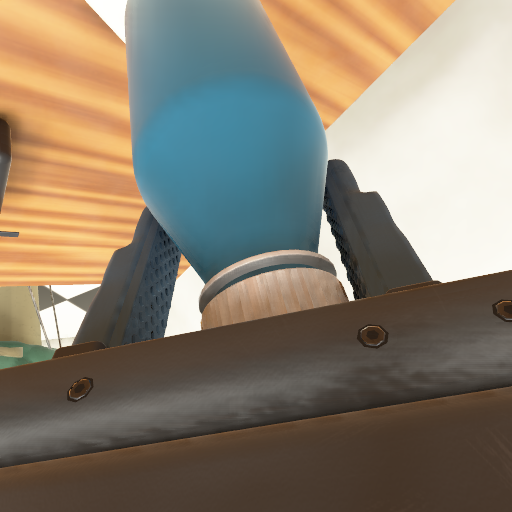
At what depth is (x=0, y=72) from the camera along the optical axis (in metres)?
0.324

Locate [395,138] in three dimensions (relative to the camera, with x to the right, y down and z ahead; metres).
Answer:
(0.388, -0.327, 1.043)

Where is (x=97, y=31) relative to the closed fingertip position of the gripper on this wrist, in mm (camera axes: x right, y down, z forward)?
(-130, -168, 165)

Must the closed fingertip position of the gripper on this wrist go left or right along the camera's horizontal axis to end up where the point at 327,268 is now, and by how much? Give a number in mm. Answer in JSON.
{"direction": "right", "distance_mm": 22}

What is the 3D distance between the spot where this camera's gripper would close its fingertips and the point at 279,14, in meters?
0.286

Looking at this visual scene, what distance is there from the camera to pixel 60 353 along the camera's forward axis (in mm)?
87

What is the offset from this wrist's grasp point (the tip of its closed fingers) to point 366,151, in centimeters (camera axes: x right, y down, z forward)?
(33.2, -28.9, 96.3)

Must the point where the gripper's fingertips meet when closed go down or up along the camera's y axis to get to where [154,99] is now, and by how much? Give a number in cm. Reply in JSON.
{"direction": "up", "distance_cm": 2.4}

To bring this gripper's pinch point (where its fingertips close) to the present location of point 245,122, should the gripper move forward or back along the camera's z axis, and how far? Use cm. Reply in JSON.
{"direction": "back", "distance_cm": 5.3}

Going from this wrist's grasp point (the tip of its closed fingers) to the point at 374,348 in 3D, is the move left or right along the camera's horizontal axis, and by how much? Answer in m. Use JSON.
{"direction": "right", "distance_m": 0.022}

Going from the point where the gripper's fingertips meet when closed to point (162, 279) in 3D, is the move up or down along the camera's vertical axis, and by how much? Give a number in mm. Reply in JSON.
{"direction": "down", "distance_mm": 29}

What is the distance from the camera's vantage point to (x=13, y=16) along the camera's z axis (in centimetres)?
28.9

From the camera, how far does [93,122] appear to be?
39.8 cm

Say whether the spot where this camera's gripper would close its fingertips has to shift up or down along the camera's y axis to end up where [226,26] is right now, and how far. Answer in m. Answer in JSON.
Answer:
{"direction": "up", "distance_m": 0.051}

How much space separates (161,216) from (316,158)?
0.049 meters

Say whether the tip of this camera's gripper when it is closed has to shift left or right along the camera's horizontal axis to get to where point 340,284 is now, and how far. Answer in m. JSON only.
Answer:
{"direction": "right", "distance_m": 0.025}

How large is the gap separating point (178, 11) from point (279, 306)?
108 mm

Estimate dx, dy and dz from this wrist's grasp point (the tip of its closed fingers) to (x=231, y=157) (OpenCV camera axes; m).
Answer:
(-0.003, -0.004, -0.055)

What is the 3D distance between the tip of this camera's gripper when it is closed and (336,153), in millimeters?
1124

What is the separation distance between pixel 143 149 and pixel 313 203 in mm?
51
